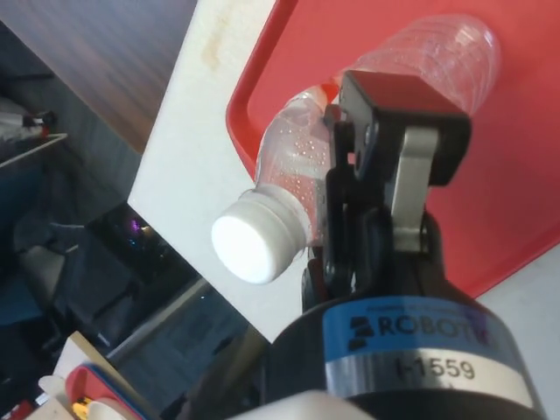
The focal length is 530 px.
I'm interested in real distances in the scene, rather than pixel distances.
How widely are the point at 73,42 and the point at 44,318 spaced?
246.5 centimetres

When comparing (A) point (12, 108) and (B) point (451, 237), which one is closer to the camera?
(B) point (451, 237)

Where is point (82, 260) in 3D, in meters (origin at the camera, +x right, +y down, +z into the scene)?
(-0.568, 0.117, 1.532)

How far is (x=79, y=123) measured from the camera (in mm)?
2022

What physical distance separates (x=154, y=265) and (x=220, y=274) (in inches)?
34.86

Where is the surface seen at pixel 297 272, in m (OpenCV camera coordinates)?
(0.017, 0.054, 0.539)

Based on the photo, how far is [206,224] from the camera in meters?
0.585

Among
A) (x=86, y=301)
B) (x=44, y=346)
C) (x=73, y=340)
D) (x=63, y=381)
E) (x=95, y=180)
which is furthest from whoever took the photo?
(x=44, y=346)

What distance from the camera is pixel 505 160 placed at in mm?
360

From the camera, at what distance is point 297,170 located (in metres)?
0.213

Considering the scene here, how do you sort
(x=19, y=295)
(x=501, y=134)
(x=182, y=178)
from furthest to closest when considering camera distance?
(x=19, y=295) > (x=182, y=178) > (x=501, y=134)

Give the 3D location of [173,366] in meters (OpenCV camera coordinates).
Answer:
(-0.532, 0.725, 2.642)

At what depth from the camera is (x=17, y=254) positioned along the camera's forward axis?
2084 mm

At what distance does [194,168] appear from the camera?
0.550 meters

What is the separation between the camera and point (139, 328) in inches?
61.06

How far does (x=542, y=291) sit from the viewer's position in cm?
39.7

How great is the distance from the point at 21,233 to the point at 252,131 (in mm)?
2697

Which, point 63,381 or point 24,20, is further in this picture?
point 63,381

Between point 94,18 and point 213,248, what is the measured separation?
26.9 cm

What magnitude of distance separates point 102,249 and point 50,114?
91.4cm

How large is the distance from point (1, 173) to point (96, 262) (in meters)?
0.795

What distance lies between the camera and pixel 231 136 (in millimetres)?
476

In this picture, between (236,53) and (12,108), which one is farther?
(12,108)
